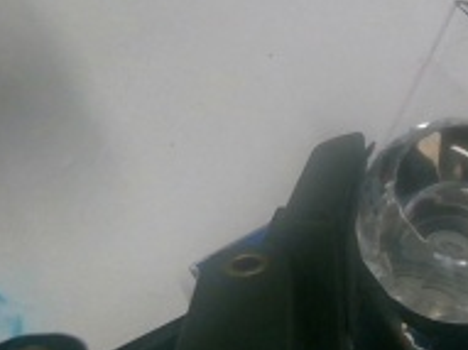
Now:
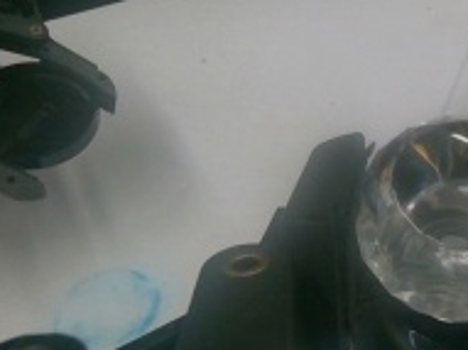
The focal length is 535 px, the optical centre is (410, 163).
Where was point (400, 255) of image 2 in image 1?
moved
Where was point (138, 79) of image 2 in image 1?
[13, 6]
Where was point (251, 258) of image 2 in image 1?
on the gripper
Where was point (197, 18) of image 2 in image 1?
out of view
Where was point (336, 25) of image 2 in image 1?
out of view
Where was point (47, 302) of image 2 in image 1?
out of view
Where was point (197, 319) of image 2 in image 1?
on the gripper
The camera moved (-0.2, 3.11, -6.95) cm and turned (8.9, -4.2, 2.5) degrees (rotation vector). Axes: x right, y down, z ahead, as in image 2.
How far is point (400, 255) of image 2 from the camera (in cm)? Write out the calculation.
Match in image 1: it moved, so can't triangulate
Depth ~ 8.3 cm
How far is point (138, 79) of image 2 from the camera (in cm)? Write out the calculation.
Match in image 1: (13, 6)
Lens distortion: too large to triangulate
Depth ~ 38.6 cm
